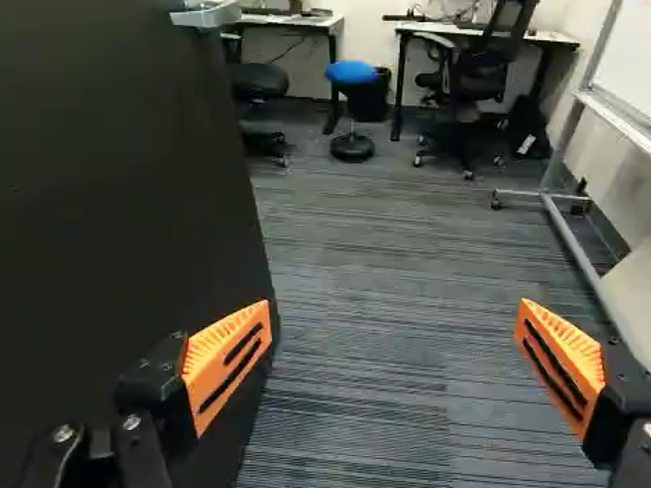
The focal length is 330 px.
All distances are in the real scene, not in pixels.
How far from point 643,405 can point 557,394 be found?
1.30 inches

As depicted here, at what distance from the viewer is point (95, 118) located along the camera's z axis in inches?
14.81

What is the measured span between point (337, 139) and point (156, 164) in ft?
6.71

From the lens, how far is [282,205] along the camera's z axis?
1.90 m

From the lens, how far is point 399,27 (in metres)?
2.08

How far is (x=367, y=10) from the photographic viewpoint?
252.8 centimetres

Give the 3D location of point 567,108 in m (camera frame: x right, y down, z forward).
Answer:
(1.657, -0.942, 1.992)

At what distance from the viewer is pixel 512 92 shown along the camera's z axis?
8.228ft

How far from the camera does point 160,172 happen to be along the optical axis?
1.586ft

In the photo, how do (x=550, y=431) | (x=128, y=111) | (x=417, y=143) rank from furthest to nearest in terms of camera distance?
1. (x=417, y=143)
2. (x=550, y=431)
3. (x=128, y=111)

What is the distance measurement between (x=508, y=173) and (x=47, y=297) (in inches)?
92.62

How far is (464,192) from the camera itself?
192.5 centimetres

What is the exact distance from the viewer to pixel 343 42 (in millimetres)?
2719

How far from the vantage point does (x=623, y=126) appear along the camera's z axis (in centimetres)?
98.0

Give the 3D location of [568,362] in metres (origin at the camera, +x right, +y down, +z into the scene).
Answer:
(0.095, 0.047, 0.117)

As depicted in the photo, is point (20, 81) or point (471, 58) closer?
point (20, 81)

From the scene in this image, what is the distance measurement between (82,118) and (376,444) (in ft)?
3.23

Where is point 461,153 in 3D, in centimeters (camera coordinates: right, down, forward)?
(95.7, -65.0, 218.8)

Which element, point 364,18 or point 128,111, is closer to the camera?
point 128,111

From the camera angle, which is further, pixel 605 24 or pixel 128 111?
pixel 605 24

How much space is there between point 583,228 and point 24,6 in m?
2.09

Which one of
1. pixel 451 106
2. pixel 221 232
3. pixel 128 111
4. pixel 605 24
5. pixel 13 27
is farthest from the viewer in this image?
pixel 451 106

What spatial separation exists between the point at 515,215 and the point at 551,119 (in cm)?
111.6
